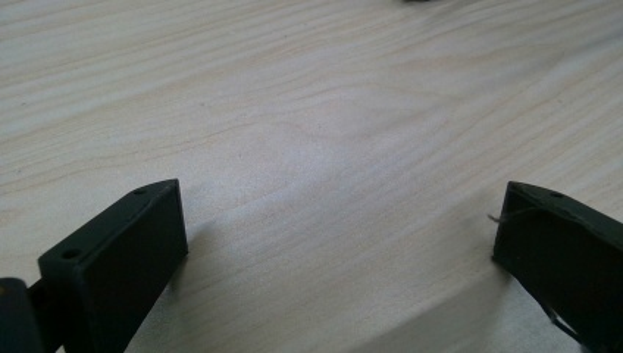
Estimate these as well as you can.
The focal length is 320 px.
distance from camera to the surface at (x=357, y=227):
0.104 m
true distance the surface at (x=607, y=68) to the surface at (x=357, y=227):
0.126 m
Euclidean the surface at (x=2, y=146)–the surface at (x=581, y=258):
0.180 m
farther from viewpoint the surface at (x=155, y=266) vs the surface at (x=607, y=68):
The surface at (x=607, y=68)
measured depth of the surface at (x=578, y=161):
0.113 m
